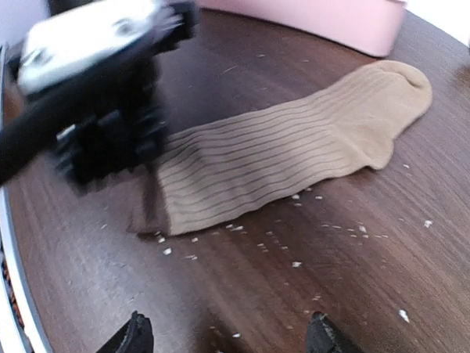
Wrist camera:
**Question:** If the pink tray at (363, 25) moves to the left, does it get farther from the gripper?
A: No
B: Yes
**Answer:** A

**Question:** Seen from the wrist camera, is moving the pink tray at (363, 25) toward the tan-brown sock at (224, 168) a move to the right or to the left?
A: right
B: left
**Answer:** B

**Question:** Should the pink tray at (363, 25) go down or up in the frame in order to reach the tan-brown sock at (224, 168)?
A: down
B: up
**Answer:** A

